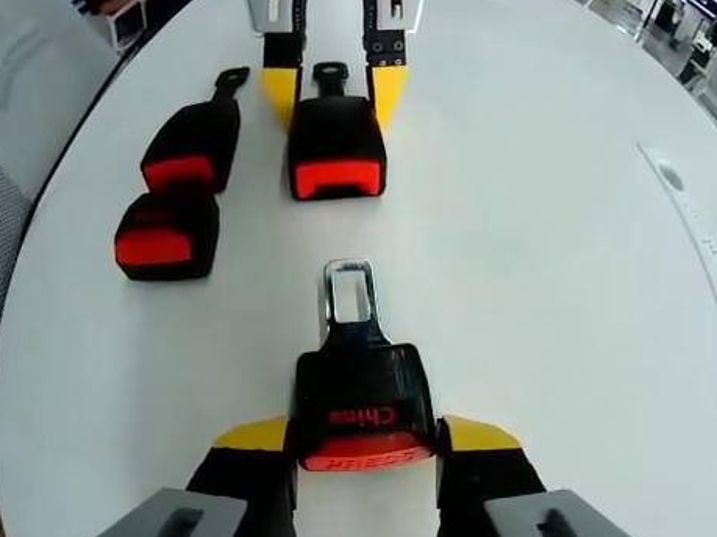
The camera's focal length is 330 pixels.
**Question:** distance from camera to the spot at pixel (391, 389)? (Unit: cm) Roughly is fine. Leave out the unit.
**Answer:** 12

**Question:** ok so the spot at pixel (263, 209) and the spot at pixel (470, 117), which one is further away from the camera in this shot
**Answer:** spot at pixel (470, 117)

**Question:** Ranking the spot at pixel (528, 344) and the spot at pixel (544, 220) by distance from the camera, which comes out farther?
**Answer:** spot at pixel (544, 220)

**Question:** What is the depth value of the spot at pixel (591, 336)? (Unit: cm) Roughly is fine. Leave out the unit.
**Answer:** 15

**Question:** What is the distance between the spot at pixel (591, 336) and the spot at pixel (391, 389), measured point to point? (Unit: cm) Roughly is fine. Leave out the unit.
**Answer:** 12

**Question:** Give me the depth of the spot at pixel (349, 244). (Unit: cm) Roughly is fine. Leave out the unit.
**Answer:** 17

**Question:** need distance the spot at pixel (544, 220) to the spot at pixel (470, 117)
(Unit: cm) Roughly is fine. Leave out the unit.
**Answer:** 10

